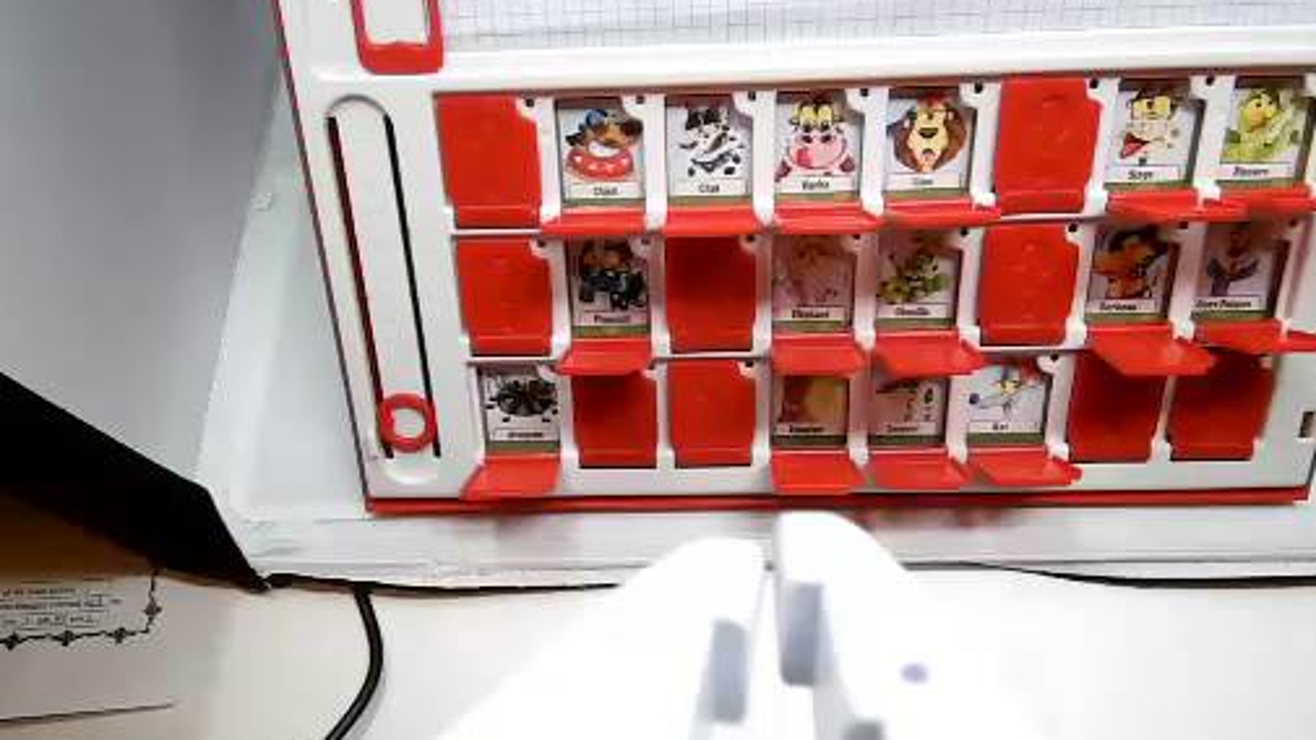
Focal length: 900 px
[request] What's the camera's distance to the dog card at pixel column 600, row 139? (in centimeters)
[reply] 26.6 cm
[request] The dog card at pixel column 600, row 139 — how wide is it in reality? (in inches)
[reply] 0.9 in
